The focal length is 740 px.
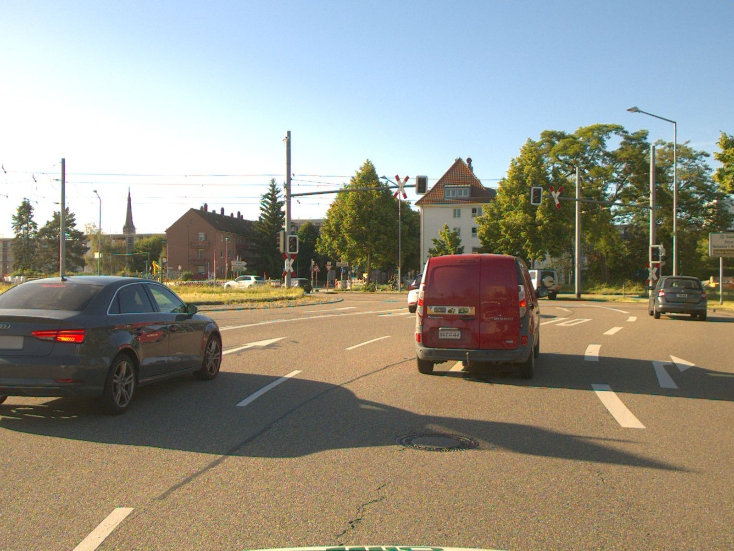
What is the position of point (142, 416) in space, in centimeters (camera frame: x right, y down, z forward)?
(-238, 142, 780)

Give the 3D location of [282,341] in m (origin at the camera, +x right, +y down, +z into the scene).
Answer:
(-1.79, 1.33, 15.69)

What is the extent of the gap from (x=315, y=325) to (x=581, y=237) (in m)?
45.5

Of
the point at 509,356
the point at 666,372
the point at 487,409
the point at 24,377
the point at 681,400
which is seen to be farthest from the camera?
the point at 666,372

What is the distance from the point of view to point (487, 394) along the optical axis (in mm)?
9476

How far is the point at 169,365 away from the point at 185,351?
1.69ft

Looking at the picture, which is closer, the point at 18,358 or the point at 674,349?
the point at 18,358

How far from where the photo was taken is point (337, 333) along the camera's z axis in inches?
691

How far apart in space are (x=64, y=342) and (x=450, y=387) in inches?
204

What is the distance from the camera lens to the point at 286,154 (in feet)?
134

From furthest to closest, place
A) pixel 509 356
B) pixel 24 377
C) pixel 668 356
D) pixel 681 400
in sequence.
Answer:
pixel 668 356 > pixel 509 356 > pixel 681 400 > pixel 24 377

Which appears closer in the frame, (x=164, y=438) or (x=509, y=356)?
(x=164, y=438)

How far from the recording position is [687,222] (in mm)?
70429

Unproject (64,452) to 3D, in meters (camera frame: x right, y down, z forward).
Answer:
(-2.57, 1.43, 6.24)

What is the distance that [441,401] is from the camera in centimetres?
898

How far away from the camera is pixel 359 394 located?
9478 mm

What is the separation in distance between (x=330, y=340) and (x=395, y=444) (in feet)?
30.0

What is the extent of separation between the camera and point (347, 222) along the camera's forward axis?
70.6 metres

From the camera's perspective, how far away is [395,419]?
782 centimetres

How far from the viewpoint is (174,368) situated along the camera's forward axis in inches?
353

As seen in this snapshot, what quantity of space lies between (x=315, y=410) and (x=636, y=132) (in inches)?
2354

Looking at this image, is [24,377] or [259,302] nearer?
[24,377]

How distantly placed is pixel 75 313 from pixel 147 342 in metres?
1.25
